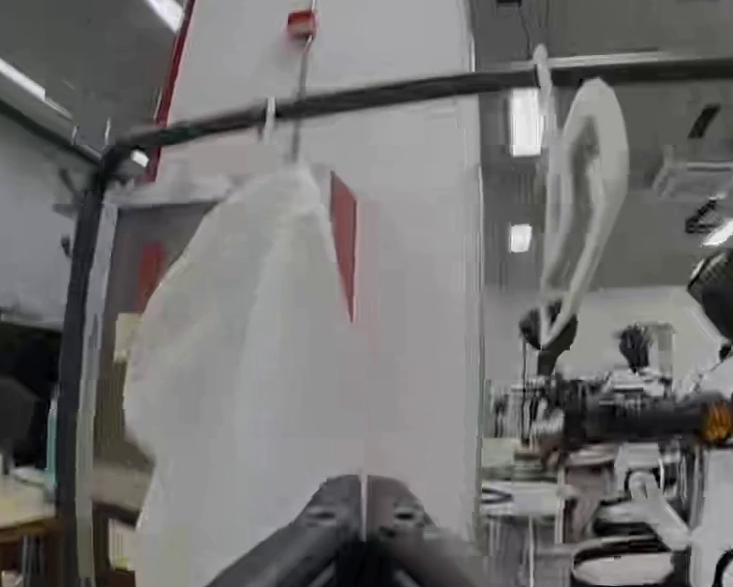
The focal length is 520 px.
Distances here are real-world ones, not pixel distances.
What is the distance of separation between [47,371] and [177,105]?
7.200 feet

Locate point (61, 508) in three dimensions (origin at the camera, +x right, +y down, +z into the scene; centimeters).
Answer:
(-82.1, 59.3, 118.4)

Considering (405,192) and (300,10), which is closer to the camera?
(405,192)

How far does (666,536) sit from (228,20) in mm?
2972

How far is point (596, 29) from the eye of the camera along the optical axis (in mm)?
4200

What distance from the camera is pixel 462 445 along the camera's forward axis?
46.97 inches

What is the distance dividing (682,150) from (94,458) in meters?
5.708

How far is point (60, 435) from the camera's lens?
1.212 meters

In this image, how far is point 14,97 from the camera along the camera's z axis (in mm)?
4240

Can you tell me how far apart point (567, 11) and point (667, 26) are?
1.090m

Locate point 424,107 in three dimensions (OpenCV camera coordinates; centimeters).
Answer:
(16.0, -50.5, 135.4)

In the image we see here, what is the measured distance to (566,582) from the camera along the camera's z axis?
2.572m

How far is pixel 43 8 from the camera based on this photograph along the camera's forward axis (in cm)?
401.5

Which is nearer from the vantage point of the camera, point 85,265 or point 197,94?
point 85,265

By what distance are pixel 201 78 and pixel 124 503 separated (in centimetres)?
132.5

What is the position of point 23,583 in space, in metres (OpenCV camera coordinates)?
(-1.498, 1.301, 1.744)

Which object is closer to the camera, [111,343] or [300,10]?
[111,343]

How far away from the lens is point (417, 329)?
1.262m

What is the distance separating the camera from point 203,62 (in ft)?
5.260

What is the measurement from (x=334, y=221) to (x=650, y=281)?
18.532 ft

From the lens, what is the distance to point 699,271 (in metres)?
1.139
